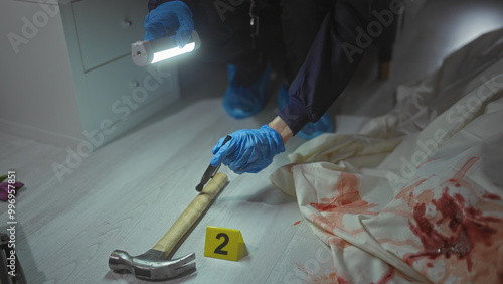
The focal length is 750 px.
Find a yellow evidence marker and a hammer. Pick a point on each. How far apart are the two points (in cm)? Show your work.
Yellow evidence marker: pixel (224, 244), depth ≈ 127.0 cm
Hammer: pixel (169, 242), depth ≈ 127.5 cm
Difference across the image ≈ 9.4 cm
Depth difference = 127.5 − 127.0 = 0.5 cm
Distance = √(difference across the image² + depth difference²) = √(9.4² + 0.5²) = 9.4 cm
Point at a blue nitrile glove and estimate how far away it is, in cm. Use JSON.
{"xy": [248, 150], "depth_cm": 135.0}
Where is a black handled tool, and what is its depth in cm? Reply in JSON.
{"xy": [210, 170], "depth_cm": 136.4}
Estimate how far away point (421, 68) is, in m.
1.954
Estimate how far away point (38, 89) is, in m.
1.585
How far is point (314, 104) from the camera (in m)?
1.403
